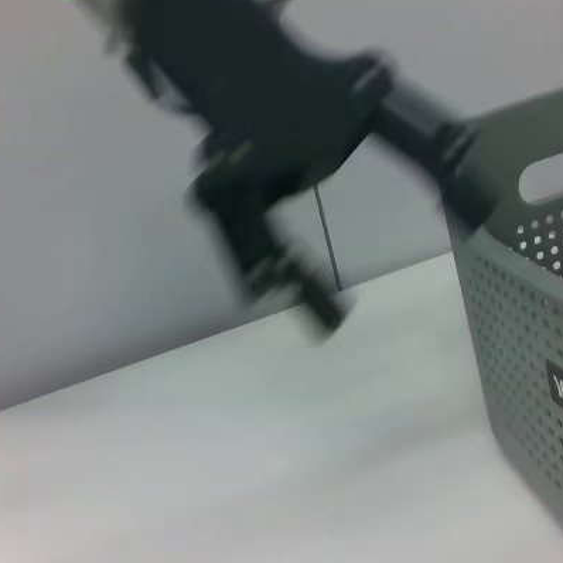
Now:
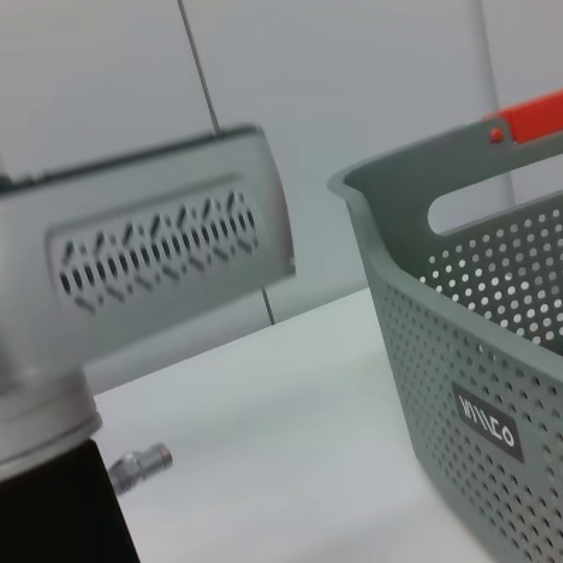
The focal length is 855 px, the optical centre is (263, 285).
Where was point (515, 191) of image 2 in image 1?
out of view
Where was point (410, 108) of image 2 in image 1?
[495, 70]
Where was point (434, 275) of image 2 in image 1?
[522, 246]
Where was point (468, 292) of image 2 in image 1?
[557, 265]
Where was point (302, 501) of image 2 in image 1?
[371, 473]
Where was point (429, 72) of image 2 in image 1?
[516, 33]
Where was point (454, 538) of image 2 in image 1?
[534, 520]
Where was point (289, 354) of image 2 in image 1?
[357, 321]
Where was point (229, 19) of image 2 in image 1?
out of view
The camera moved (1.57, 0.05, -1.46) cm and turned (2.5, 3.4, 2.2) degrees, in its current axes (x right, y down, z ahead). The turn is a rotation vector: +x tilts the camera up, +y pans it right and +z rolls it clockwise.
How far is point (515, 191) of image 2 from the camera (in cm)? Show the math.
Same point in image 1: out of view, so can't triangulate
Depth ≈ 87.8 cm
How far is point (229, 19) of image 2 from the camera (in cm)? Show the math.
Same point in image 1: out of view, so can't triangulate
Depth ≈ 74.5 cm
